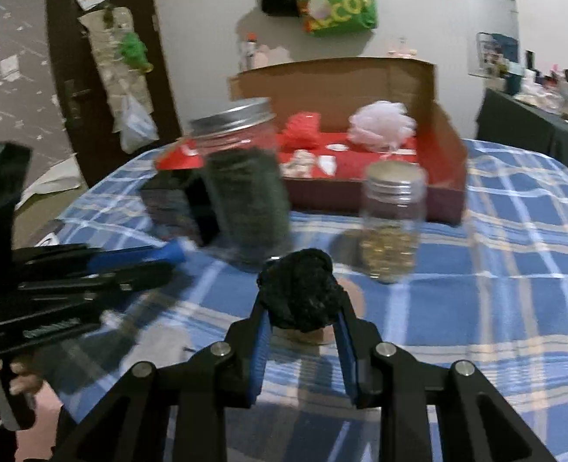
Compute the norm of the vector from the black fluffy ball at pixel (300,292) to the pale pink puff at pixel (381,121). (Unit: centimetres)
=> 31.6
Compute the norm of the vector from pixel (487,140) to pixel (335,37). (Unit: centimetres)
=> 87.1
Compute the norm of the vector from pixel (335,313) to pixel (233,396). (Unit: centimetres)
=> 5.1
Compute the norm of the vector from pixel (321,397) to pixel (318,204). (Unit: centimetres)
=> 17.5
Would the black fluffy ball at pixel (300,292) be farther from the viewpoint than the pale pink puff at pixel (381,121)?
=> No
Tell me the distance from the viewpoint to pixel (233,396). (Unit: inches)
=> 2.4
